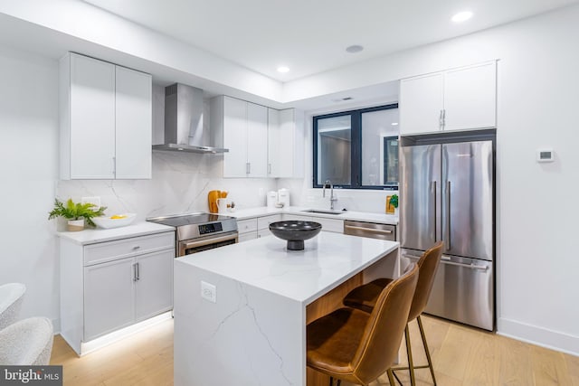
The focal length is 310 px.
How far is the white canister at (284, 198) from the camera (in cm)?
472.7
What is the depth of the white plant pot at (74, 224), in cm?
273.4
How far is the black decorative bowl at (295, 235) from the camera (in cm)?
190.0
